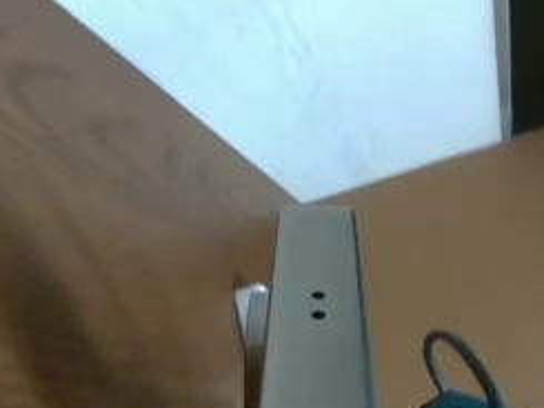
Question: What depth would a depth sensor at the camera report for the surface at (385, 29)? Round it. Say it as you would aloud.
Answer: thirty inches

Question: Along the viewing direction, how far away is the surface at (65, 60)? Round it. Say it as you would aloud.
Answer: twenty-four inches

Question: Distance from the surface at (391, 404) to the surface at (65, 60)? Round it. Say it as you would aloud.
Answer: thirty inches

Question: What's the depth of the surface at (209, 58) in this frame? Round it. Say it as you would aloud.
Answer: twenty-nine inches

